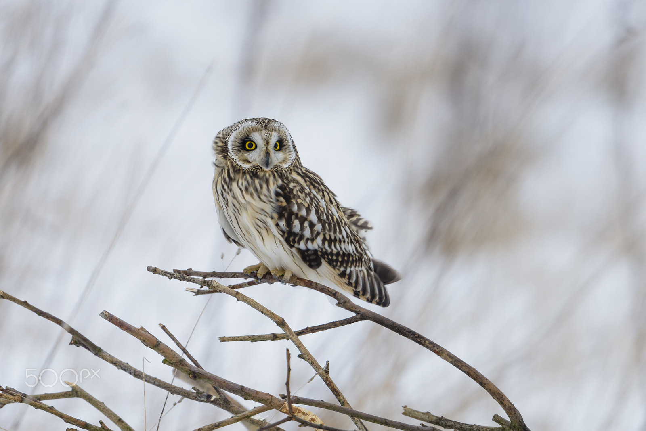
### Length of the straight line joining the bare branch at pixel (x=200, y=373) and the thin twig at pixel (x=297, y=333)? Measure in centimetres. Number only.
18.0

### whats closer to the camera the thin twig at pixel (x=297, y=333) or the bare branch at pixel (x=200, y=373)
bare branch

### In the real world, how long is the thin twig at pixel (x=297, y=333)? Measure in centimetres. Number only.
21.1

